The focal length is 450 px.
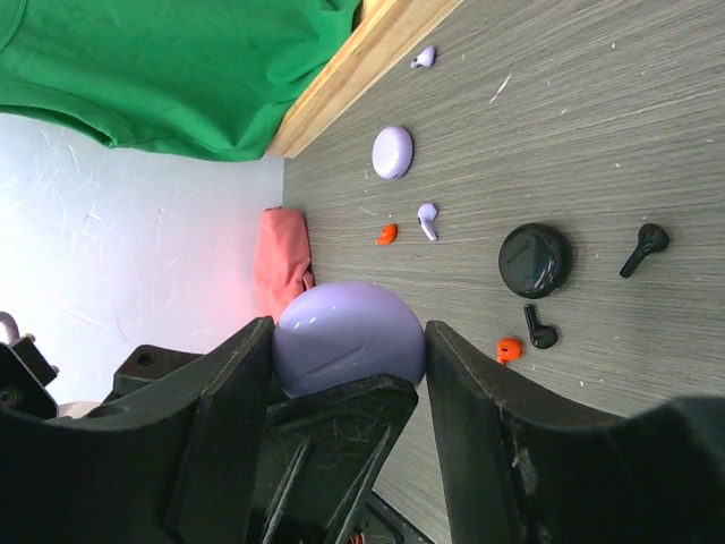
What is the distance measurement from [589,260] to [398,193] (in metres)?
0.207

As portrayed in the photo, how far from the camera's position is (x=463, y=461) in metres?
0.098

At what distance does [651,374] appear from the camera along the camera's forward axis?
0.235m

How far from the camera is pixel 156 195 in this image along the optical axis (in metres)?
0.657

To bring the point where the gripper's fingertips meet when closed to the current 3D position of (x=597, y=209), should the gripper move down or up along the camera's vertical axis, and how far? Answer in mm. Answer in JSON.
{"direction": "up", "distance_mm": 58}

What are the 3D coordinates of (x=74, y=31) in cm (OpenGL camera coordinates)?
(-29.8, 25.9, -46.5)

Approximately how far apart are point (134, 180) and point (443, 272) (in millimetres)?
493

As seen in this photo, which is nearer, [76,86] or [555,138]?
[555,138]

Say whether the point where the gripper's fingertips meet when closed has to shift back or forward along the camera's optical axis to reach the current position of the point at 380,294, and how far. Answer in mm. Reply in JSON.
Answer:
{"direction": "back", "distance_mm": 19}

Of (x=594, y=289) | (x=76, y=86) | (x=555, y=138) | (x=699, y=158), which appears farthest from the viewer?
(x=76, y=86)

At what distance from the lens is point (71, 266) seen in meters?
0.612

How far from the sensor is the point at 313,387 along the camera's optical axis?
5.25 inches

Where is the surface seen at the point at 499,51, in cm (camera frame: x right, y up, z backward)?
(10.6, 16.7, -32.8)

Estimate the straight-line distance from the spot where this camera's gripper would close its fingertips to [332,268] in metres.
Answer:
0.398

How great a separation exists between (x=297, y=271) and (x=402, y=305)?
462 mm

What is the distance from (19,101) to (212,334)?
398 mm

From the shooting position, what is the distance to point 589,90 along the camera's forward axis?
267 millimetres

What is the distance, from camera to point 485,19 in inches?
13.39

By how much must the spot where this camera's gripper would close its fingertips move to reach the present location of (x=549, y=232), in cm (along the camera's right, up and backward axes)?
(12.1, 4.5, -12.3)

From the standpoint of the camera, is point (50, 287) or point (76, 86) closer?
point (76, 86)

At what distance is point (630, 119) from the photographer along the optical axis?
0.810 feet

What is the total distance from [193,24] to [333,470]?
53.2 cm

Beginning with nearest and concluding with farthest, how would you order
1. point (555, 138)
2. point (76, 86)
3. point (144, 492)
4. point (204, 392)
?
point (144, 492) < point (204, 392) < point (555, 138) < point (76, 86)

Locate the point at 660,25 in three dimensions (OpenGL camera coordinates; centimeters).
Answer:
(16.2, 13.4, -23.4)

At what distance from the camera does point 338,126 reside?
53.9 cm

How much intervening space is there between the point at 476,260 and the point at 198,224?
0.489 metres

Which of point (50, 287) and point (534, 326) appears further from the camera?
point (50, 287)
